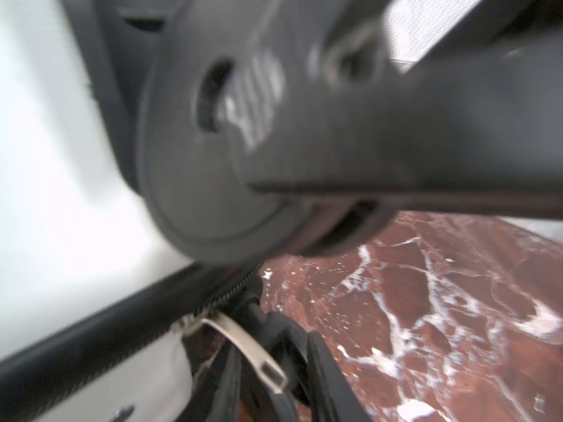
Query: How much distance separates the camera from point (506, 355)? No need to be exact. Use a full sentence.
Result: Point (506, 355) lies at roughly 22 centimetres from the camera.
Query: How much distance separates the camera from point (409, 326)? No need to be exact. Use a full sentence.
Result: Point (409, 326) lies at roughly 23 centimetres from the camera.
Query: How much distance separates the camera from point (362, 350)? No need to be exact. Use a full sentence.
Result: Point (362, 350) lies at roughly 21 centimetres from the camera.
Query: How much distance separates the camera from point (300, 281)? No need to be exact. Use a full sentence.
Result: Point (300, 281) lies at roughly 26 centimetres from the camera.
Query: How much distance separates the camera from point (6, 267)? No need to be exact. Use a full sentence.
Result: Point (6, 267) lies at roughly 5 centimetres from the camera.
